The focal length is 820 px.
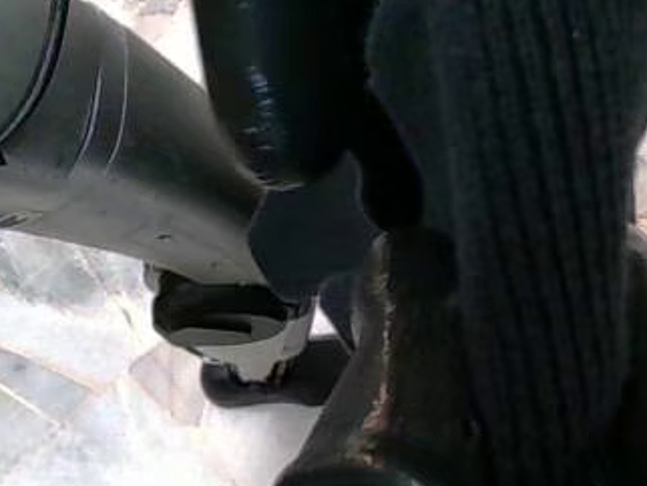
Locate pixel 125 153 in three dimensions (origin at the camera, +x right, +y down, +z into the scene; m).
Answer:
(-0.072, -0.033, 0.310)

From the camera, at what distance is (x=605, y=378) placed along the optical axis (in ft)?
0.194

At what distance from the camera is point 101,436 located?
815 millimetres

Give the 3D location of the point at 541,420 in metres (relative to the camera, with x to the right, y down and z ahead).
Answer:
(0.016, 0.013, 0.059)

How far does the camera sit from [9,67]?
0.889ft

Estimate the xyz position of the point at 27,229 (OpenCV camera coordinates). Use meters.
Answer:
(-0.112, -0.005, 0.328)

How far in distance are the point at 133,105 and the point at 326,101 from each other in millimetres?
231

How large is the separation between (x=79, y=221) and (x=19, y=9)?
0.281ft

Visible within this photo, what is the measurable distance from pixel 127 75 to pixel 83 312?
23.92 inches

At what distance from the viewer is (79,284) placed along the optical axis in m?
0.886

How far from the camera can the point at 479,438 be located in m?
0.059

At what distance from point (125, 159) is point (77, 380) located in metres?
0.582

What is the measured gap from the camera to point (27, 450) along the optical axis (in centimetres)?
82.1

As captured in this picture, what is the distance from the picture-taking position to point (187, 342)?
474 millimetres

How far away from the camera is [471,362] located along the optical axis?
6.1cm

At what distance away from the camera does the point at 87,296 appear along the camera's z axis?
87.9 cm
